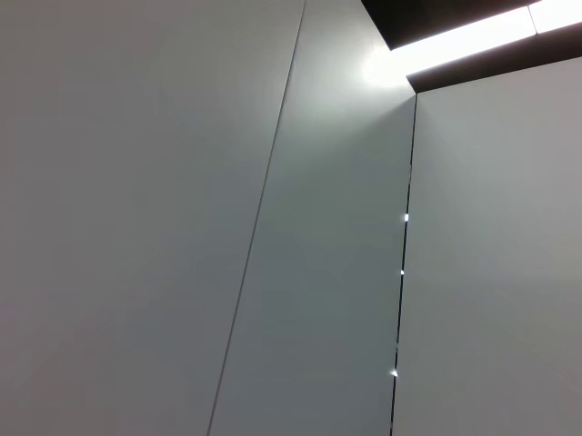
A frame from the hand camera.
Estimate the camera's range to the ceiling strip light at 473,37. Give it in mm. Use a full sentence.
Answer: The ceiling strip light at 473,37 has a depth from the camera of 2744 millimeters.
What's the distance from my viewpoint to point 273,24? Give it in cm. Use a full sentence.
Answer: The distance from the camera to point 273,24 is 71.7 centimeters.
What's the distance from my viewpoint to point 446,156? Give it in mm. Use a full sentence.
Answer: Point 446,156 is at a depth of 1083 millimeters.
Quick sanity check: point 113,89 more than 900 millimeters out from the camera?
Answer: no
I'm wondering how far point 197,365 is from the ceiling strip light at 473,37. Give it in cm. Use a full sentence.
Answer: A string stretched from the ceiling strip light at 473,37 to point 197,365 would measure 264.9 centimeters.
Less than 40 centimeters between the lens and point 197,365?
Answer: no
